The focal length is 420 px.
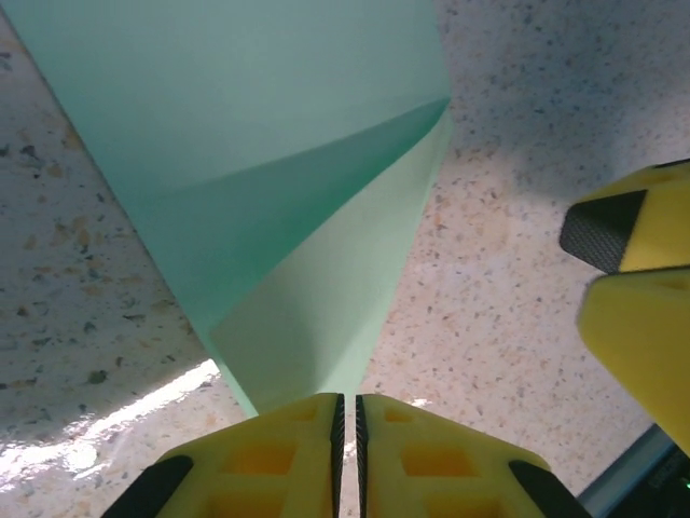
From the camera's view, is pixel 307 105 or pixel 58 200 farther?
pixel 307 105

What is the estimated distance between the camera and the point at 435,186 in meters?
0.13

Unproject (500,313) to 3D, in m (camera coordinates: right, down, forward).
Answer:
(0.062, 0.022, 0.166)

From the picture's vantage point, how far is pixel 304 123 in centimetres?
10.6

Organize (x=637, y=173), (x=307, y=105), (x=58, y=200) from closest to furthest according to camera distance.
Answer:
(x=58, y=200), (x=307, y=105), (x=637, y=173)

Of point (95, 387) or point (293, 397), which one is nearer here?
point (95, 387)

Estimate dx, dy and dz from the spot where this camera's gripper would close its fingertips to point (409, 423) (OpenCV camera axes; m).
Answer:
(0.010, -0.005, -0.019)

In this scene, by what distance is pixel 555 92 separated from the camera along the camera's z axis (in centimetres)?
15.2

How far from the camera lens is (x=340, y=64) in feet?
0.35

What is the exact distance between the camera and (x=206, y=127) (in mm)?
94

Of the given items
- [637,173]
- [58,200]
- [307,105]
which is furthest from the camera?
[637,173]

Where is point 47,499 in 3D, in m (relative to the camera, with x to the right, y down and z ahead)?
(-0.068, 0.055, 0.095)

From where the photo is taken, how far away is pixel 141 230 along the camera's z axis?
0.09 meters

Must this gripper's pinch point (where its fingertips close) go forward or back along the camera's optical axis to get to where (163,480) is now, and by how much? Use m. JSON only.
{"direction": "back", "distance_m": 0.037}

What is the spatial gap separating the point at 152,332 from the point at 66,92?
2.10 inches

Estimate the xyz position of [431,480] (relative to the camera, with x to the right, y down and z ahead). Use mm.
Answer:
(12, 30, 57)

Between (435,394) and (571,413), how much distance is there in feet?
0.36

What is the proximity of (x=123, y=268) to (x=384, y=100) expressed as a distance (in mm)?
79

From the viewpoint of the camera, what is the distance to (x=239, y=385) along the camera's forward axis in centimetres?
11.4

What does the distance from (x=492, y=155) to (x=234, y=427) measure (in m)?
0.12

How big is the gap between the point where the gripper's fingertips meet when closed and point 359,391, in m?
0.04

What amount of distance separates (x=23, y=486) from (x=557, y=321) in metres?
0.20

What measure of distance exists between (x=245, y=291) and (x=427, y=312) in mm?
66

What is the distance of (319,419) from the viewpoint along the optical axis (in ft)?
0.24

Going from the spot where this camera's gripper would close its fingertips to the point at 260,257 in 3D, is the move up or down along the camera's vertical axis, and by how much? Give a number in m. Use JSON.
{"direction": "up", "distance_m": 0.035}

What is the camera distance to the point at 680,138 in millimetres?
209
